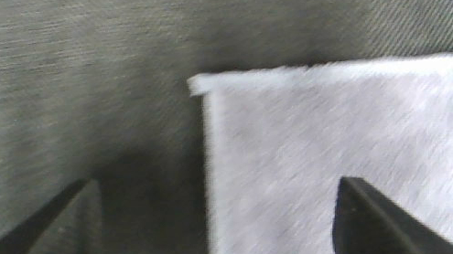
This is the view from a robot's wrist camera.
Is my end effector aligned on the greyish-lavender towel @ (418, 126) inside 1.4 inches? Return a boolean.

False

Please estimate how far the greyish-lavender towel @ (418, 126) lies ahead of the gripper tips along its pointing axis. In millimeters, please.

Approximately 48 millimeters

